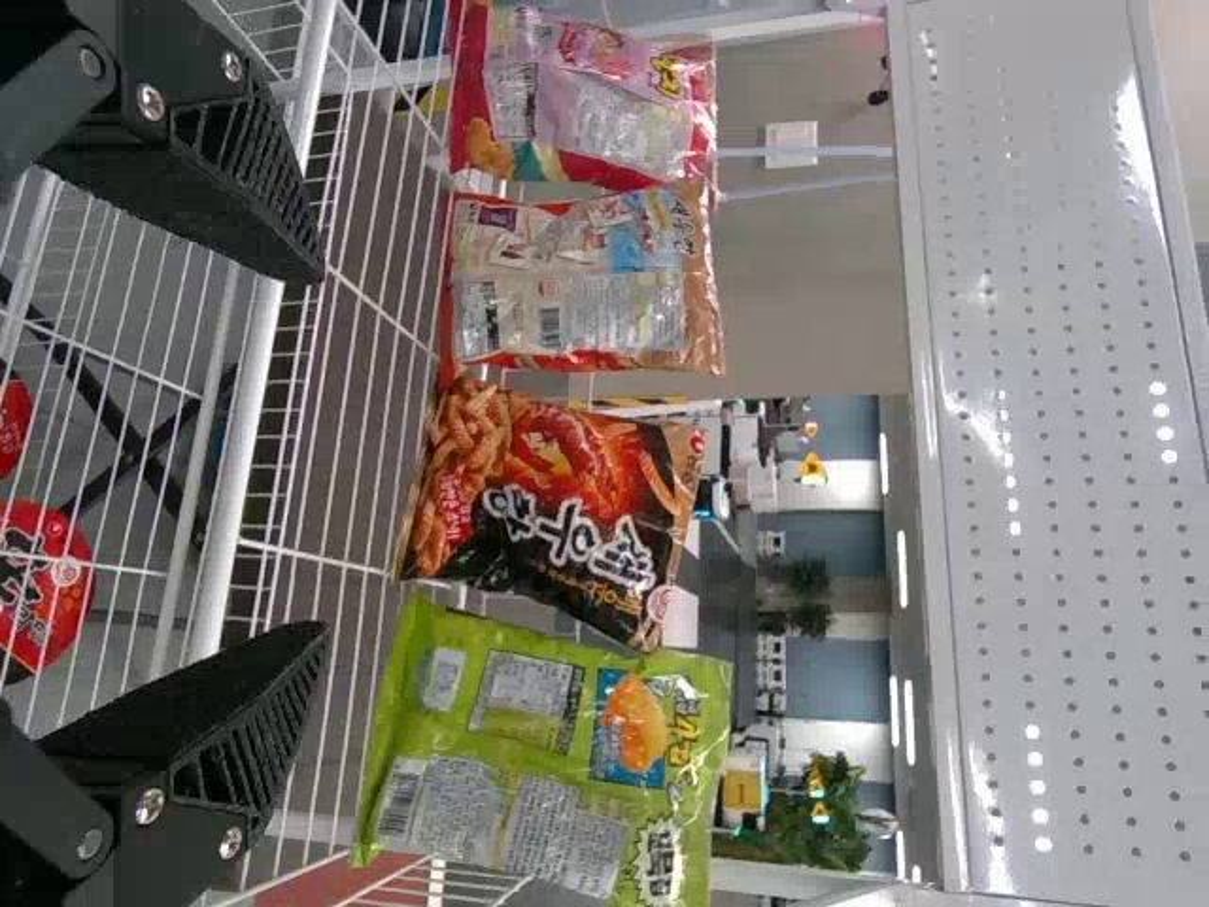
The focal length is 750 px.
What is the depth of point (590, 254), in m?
0.553
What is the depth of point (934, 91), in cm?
59.5
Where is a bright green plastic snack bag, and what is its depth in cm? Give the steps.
Position in the image: (556, 760)
Edge pixels: (375, 727), (716, 782)
Apparent span = √((716 − 375)² + (782 − 727)²) = 345 px
Real span ≈ 22.1 cm
Distance from the camera = focal length × real span ÷ apparent span = 750 × 22.1 ÷ 345 = 48.0 cm
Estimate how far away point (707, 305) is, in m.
0.556
